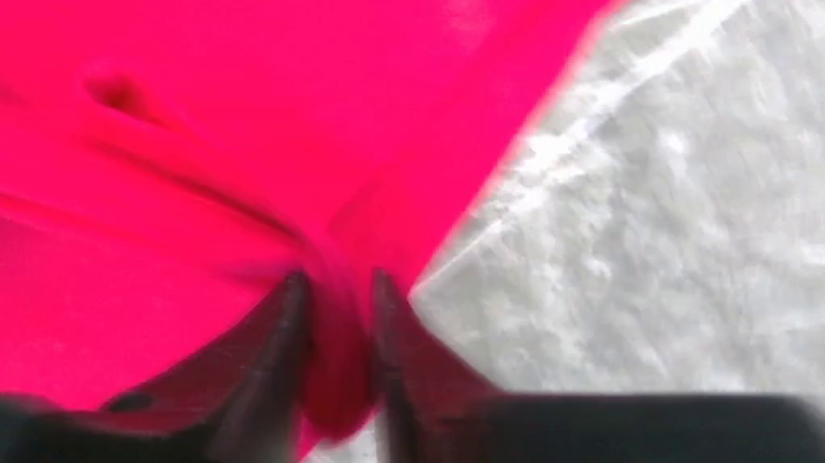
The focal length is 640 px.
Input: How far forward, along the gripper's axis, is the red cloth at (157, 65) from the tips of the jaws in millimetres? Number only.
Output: 63
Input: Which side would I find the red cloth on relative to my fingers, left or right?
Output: left
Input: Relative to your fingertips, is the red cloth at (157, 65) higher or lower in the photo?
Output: higher
